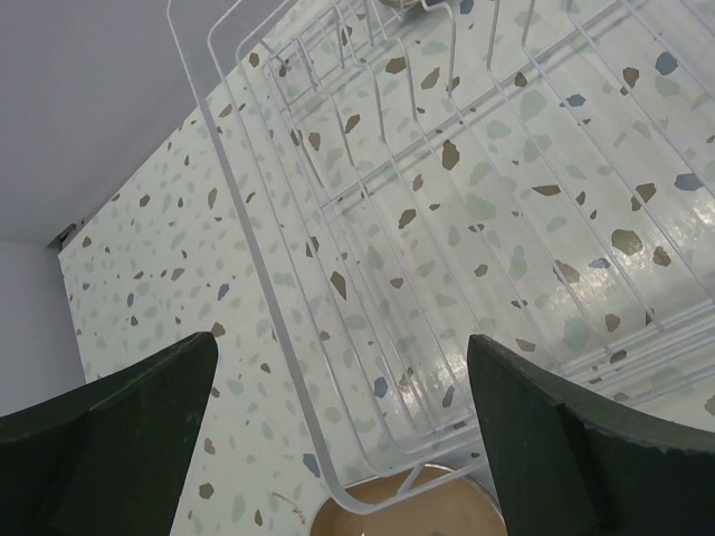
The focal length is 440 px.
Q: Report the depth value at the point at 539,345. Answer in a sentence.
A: Measured from the camera, the point at 539,345 is 289 mm away.
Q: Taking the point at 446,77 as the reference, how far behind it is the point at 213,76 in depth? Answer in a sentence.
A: The range offset of the point at 213,76 beyond the point at 446,77 is 137 mm.
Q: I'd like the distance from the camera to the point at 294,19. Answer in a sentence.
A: The camera's distance to the point at 294,19 comes out to 443 mm.
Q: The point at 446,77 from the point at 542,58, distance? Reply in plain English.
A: Straight-line distance, the point at 446,77 to the point at 542,58: 73 mm.
